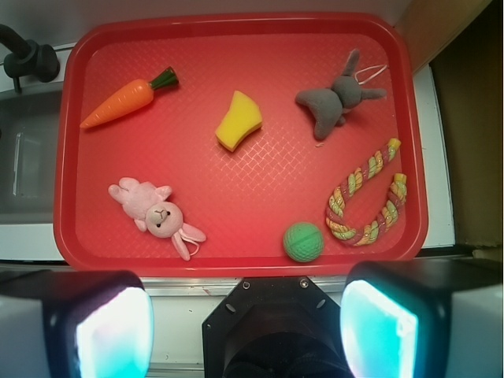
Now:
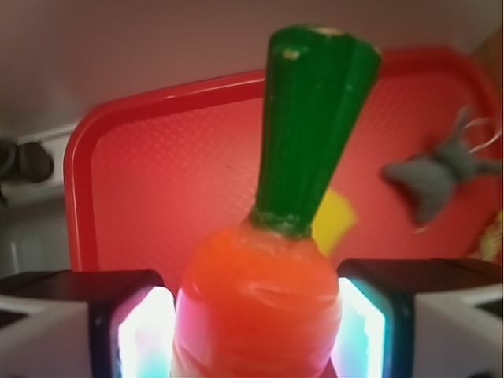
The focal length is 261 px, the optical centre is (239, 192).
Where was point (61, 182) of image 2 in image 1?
[63, 81]
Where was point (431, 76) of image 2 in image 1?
[353, 35]
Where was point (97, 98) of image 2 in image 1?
[98, 21]
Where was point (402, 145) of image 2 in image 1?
[317, 81]
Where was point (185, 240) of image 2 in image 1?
[143, 128]
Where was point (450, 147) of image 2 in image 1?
[342, 77]
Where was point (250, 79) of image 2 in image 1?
[209, 19]
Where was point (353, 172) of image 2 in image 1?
[274, 95]
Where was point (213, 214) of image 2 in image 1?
[166, 112]
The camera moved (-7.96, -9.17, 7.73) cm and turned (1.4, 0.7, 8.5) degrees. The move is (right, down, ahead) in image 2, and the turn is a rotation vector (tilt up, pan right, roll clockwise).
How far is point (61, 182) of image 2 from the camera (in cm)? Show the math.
In image 1: (63, 81)
Lens distortion: too large to triangulate
Depth ~ 24.7 cm
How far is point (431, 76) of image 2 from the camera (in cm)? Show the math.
In image 1: (353, 35)
Lens distortion: too large to triangulate
Depth ~ 23.5 cm
